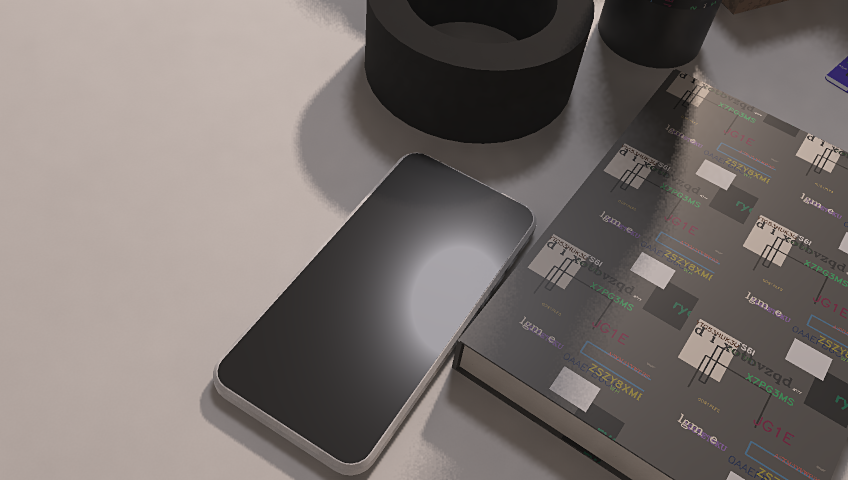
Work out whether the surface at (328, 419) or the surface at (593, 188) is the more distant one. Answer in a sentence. That's the surface at (593, 188).
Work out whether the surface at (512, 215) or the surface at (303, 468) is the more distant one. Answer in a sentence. That's the surface at (512, 215).
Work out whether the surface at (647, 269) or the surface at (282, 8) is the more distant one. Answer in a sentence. That's the surface at (282, 8).
